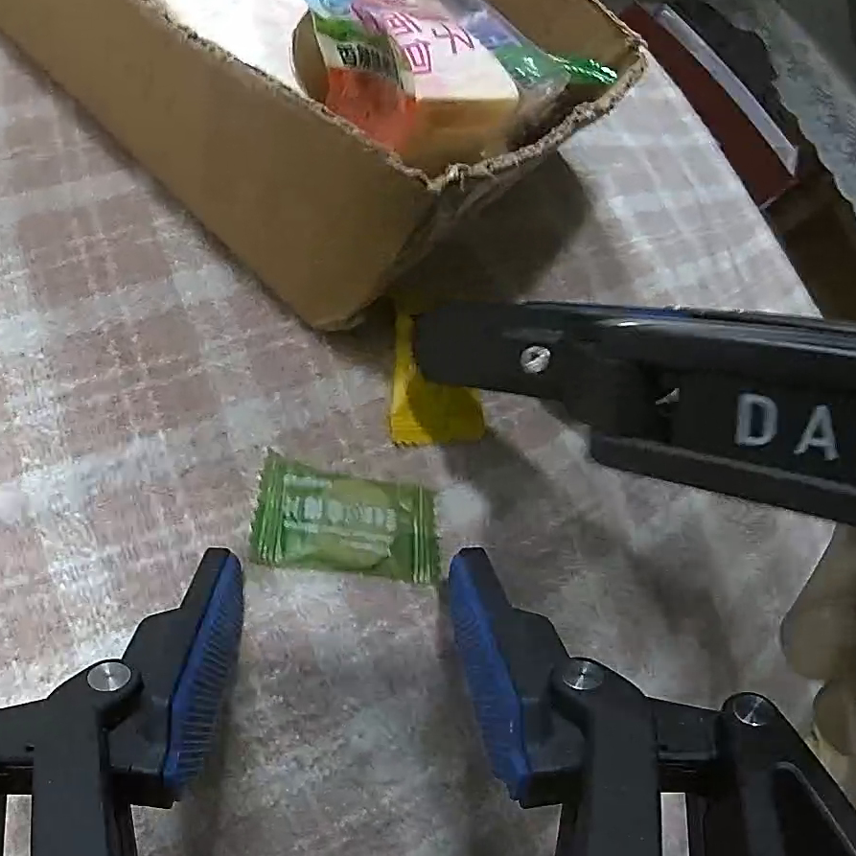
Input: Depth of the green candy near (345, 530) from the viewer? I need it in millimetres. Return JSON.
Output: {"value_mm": 137}
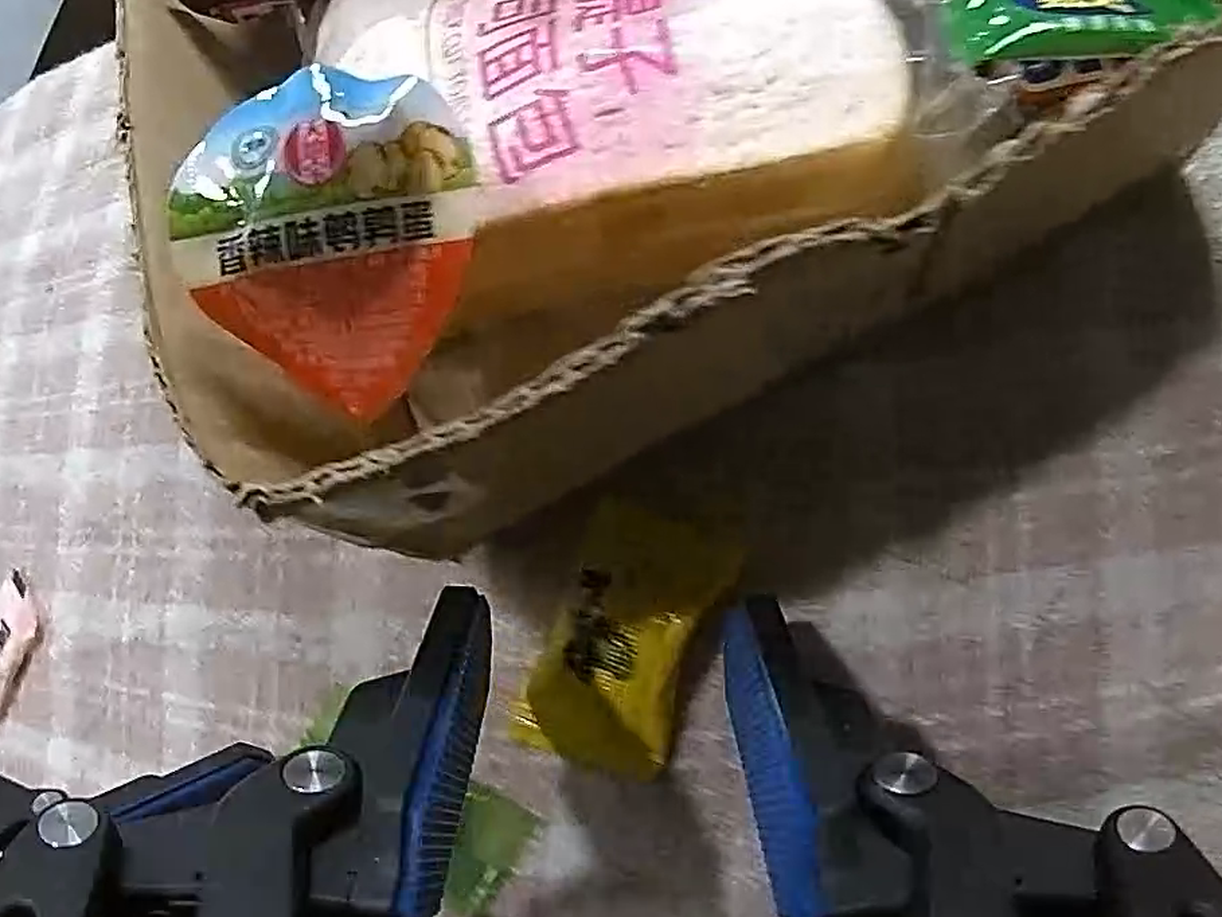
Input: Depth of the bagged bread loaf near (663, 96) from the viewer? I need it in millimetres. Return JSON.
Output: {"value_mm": 107}
